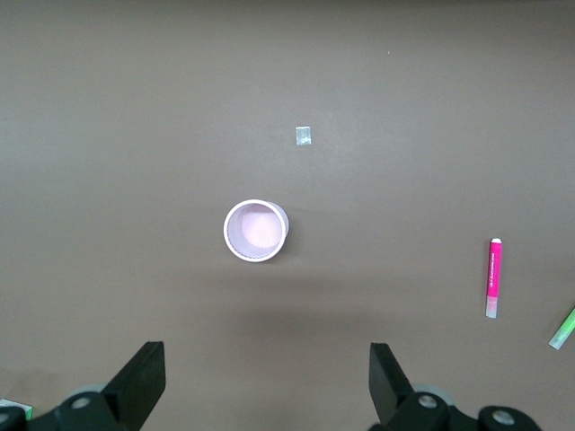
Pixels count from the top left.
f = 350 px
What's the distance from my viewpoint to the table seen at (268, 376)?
24 inches
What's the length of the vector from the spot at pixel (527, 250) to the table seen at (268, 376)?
19 inches
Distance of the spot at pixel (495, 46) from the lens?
21 inches
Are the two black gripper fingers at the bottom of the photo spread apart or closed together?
They are spread apart.
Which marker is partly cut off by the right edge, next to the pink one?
The green marker
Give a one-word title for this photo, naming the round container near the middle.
Cup
